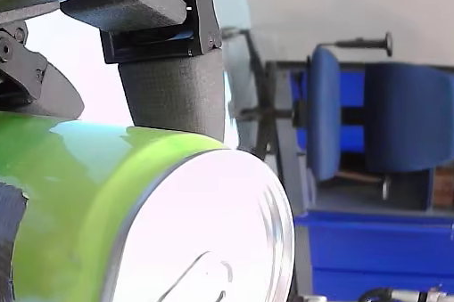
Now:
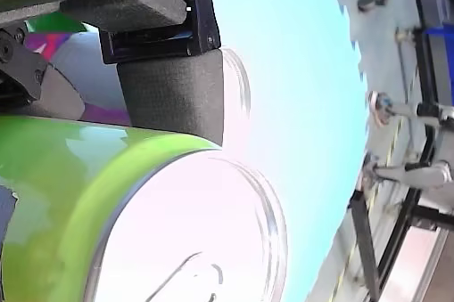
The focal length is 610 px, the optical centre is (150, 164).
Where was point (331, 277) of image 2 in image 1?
out of view
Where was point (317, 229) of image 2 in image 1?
out of view
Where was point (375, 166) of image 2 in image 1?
out of view
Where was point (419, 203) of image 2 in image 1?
out of view
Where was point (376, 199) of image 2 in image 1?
out of view
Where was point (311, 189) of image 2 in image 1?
out of view
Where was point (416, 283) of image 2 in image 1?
out of view
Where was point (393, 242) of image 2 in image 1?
out of view
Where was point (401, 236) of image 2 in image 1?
out of view
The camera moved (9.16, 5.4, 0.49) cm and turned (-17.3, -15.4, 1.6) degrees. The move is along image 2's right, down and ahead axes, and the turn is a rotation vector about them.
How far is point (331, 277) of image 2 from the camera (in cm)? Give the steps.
Same point in image 1: out of view, so can't triangulate
Estimated depth ~ 221.4 cm
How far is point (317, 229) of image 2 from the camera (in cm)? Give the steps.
Same point in image 1: out of view, so can't triangulate
Estimated depth ~ 70.7 cm
